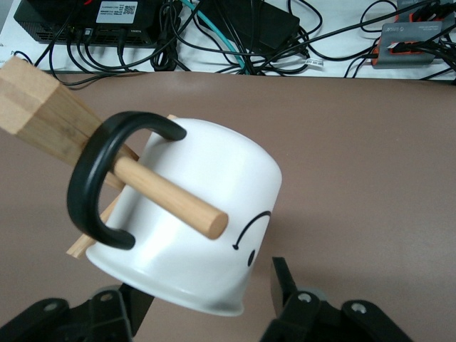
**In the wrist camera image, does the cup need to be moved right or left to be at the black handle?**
left

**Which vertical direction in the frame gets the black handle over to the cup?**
down

